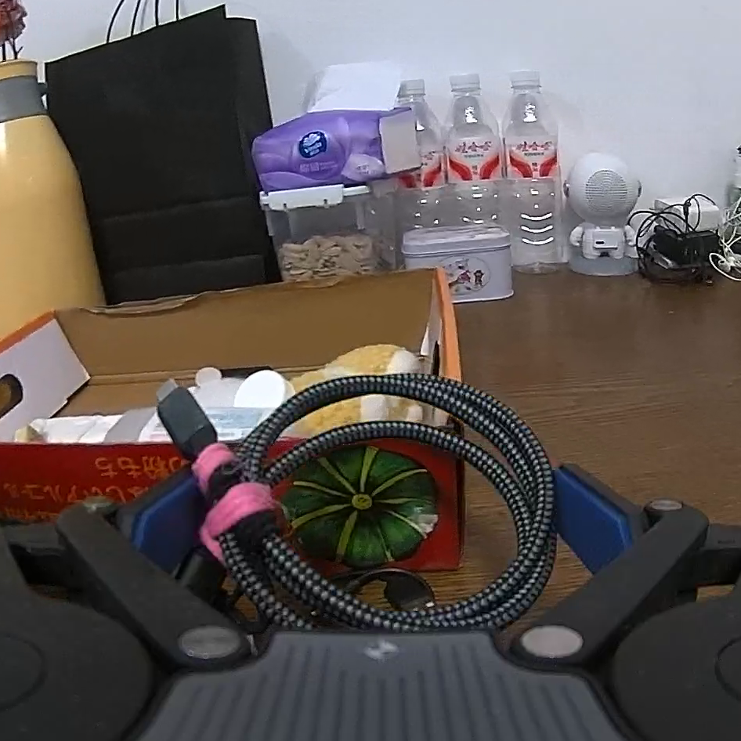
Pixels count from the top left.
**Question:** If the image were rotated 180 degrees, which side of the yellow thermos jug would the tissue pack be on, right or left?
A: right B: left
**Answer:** B: left

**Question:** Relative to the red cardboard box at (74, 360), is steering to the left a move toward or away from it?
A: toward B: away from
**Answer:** A: toward

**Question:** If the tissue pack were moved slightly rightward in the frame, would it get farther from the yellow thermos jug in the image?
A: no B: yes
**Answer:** B: yes

